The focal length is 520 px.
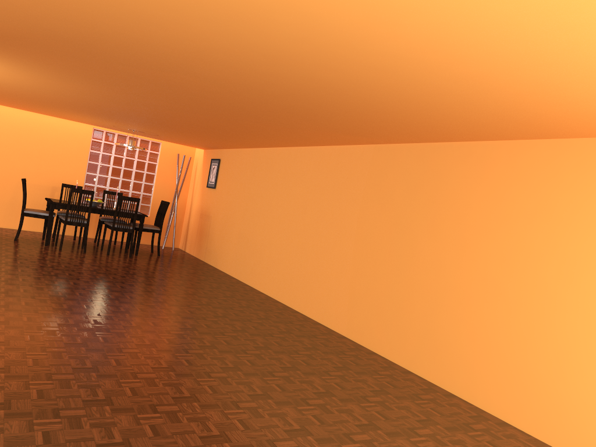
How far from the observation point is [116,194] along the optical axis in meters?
7.82

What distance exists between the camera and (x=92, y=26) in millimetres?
2418

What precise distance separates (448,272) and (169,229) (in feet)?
19.0

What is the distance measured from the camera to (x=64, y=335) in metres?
3.24

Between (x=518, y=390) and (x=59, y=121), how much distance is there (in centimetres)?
726

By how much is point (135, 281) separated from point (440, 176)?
3.28 metres

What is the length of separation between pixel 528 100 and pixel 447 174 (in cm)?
141

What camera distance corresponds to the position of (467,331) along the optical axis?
342 cm

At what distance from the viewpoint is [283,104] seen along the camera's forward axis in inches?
137

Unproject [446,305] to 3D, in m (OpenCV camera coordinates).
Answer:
(1.04, 0.57, 3.61)

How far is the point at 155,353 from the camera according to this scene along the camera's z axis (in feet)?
10.5

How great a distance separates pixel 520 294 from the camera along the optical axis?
3.12m

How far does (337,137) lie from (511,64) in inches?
104

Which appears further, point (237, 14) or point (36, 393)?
point (36, 393)

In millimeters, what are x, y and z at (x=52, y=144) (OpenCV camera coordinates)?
(-3698, -1186, 7763)

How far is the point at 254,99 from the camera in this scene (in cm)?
347

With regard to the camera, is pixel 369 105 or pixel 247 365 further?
pixel 247 365

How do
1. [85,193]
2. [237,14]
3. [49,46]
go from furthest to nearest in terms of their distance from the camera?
[85,193] > [49,46] > [237,14]

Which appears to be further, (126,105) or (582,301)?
(126,105)

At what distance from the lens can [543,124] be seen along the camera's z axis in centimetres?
277

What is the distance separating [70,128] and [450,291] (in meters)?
6.51

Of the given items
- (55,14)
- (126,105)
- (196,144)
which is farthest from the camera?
(196,144)

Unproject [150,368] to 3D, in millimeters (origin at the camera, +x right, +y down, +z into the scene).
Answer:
(-841, 824, 2941)
